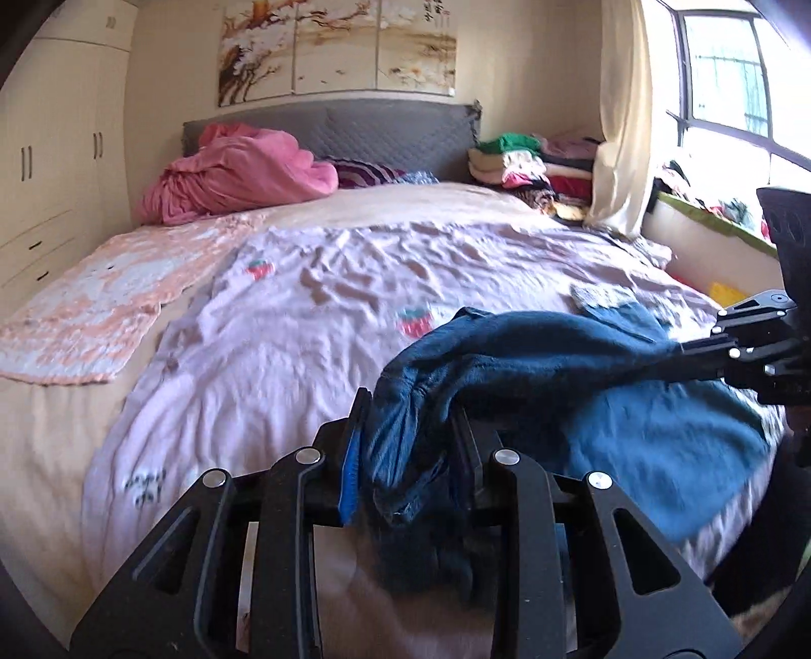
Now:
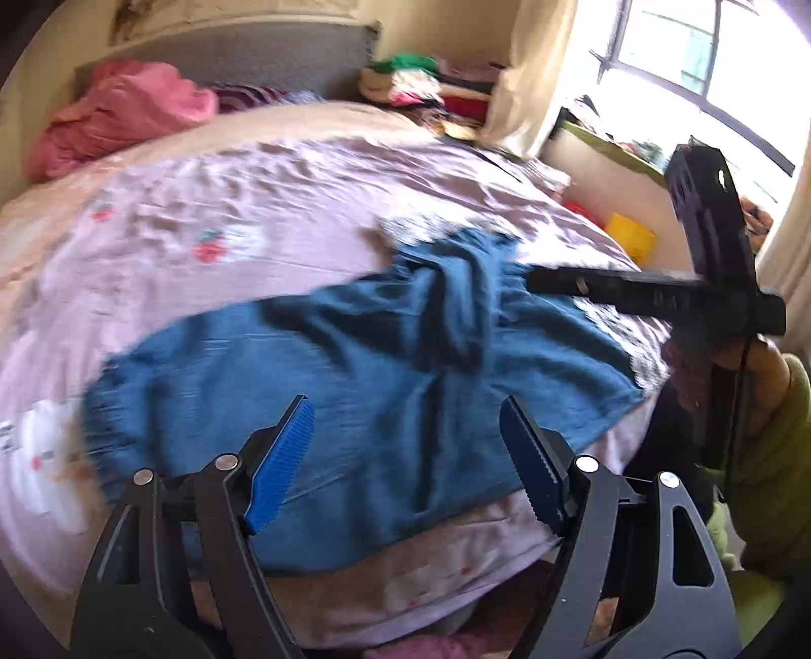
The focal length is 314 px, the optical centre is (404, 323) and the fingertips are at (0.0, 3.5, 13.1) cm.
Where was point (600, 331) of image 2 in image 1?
[740, 400]
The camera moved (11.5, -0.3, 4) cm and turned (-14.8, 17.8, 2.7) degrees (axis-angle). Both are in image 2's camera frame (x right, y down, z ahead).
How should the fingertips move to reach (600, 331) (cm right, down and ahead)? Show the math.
Match in image 1: (740, 400)
Lens distortion: too large to triangulate
Estimated depth ≈ 27.1 cm
Right of the camera ≈ 19.7 cm
Down from the camera ≈ 0.9 cm
Offset = (right, down, depth) - fingertips = (19.7, 0.9, 27.1) - (0.0, 3.5, 13.1) = (19.7, -2.6, 14.0) cm
Between the fingers? no
